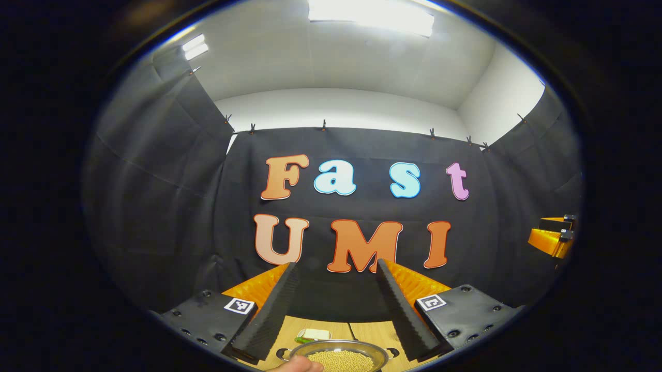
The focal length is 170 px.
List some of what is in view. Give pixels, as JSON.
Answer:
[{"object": "pot", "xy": [339, 357]}, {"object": "desk", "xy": [331, 326]}]

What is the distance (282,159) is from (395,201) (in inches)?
28.35

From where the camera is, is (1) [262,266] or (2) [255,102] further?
(2) [255,102]

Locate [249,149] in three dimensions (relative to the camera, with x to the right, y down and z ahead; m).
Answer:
(-0.573, -0.292, 1.040)

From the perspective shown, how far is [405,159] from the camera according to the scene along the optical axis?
36.60 inches

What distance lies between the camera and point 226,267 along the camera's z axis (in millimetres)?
716

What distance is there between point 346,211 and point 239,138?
96.9 cm

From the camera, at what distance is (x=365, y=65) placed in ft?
4.605

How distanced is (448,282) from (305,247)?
851 mm

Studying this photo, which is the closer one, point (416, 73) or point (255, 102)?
point (416, 73)

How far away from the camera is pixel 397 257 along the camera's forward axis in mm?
695

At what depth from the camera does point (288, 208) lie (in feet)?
2.873

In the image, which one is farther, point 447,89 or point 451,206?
point 447,89

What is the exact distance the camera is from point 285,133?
41.71 inches

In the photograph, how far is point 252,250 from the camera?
2.697 feet

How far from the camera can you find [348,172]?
920 mm

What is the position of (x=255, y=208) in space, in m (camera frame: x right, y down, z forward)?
(-0.443, 0.154, 0.897)

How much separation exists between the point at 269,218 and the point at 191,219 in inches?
19.03
